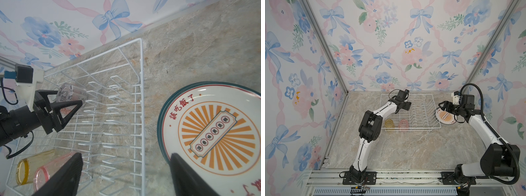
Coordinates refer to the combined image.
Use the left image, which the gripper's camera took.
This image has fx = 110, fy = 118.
What's the forward offset of the plates located at (218, 133) from the fingertips along the tool axis? [centimeters]
=> 8.3 cm
In this wrist-cam shot, is the plates located at (218, 133) right of the fingers? (yes/no)
=> yes
